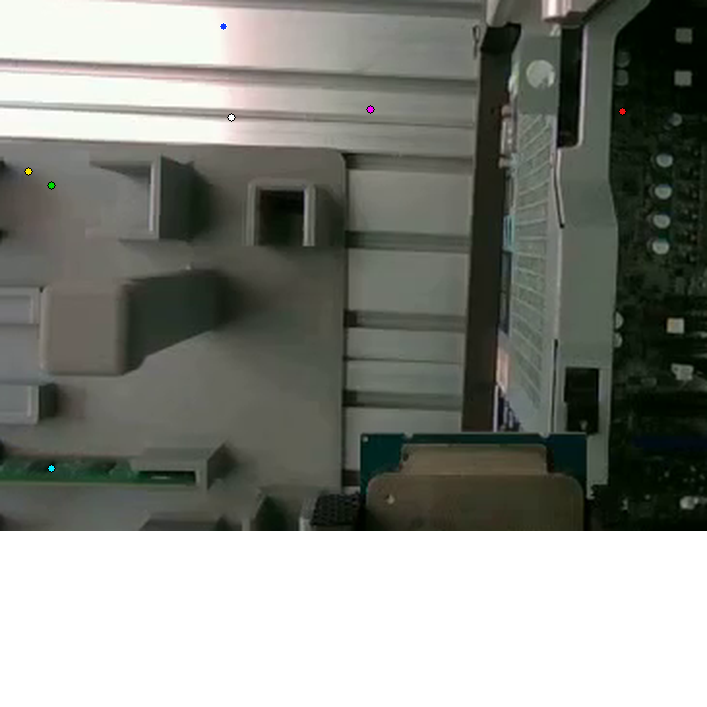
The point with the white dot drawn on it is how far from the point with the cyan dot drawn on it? My estimate is 190 millimetres.
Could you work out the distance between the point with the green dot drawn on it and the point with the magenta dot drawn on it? 163 millimetres
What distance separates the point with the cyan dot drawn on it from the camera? Roughly 386 millimetres.
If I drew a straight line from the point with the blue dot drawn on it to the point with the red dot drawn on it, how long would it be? Just about 204 millimetres.
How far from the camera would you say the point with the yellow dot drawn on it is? I'd say 396 millimetres.
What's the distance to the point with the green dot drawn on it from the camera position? 395 millimetres from the camera.
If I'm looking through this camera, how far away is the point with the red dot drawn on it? About 356 millimetres.
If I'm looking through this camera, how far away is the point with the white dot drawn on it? That's 393 millimetres.
